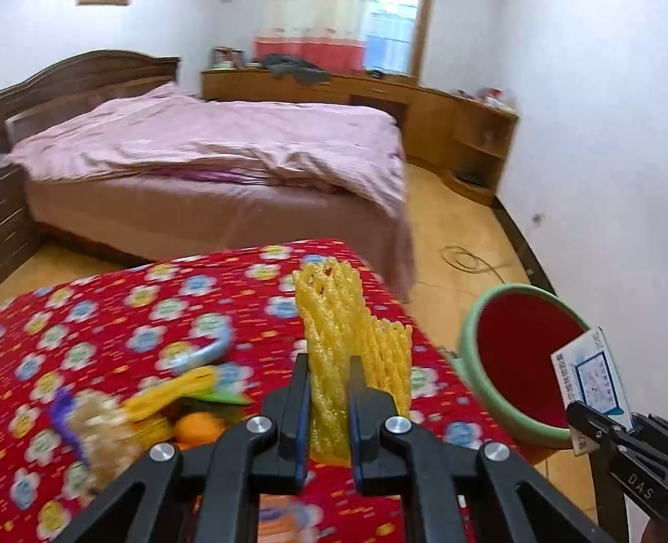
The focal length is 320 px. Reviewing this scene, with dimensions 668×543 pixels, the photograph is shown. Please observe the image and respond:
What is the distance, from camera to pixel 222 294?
14.37 inches

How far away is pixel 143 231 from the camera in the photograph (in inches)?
40.93

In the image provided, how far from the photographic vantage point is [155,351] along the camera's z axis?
0.28 metres

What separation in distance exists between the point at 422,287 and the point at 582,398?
48.98 inches

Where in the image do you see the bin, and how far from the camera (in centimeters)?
(472, 349), 32.5 centimeters

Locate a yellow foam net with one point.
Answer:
[353, 323]

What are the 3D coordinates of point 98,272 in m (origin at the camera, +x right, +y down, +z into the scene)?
(-1.056, -0.006, 1.152)

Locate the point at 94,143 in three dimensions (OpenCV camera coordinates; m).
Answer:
(-1.200, -0.657, 1.175)

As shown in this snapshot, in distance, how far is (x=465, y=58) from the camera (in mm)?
2627

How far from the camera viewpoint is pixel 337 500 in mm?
191

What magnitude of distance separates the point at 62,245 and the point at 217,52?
2976 mm

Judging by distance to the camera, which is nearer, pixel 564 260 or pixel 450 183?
pixel 564 260

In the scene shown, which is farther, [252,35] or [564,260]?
[252,35]

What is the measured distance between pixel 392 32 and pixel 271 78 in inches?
57.34

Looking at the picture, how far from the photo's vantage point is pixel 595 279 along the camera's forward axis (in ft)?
3.22

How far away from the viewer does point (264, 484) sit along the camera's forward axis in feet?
0.20

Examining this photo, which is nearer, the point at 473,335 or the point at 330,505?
the point at 330,505

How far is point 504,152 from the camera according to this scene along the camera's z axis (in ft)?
7.08

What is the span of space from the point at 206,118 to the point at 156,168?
32.11 inches
